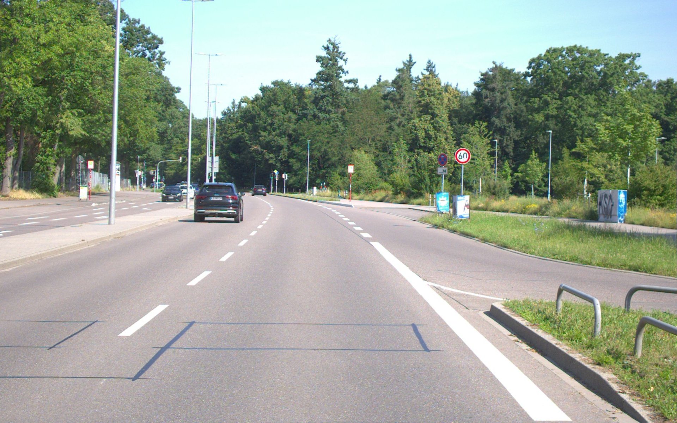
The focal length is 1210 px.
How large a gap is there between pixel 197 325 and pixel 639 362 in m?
5.12

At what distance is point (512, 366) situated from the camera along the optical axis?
34.2ft

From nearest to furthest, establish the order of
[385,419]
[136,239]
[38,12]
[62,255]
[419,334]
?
[385,419] < [419,334] < [62,255] < [136,239] < [38,12]

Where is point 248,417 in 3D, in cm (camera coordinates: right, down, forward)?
(-59, 139, 804)

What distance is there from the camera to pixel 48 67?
77.6 metres

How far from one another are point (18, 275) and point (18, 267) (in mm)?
1726

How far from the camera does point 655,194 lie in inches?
2100

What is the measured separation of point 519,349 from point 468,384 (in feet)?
7.27

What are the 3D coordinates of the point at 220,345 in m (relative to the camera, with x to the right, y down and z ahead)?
(-1.10, 1.31, 11.56)

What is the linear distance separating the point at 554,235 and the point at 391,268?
13.1m

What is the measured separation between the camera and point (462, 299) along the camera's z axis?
16.4m

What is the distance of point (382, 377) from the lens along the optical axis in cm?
974

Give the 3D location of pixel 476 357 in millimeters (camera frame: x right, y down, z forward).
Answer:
(1278, 1354, 10972)

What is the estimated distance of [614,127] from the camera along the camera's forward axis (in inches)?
2160

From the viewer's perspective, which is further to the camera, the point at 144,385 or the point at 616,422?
the point at 144,385

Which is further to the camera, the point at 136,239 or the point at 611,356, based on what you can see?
the point at 136,239

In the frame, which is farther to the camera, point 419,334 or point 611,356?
point 419,334

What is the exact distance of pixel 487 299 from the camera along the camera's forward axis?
16.5 meters

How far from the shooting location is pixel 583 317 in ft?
41.5

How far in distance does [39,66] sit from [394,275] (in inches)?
2331

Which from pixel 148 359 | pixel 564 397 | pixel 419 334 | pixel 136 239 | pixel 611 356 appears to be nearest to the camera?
pixel 564 397

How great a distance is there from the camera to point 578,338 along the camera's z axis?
37.1 ft

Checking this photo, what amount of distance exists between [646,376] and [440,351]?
2.49m
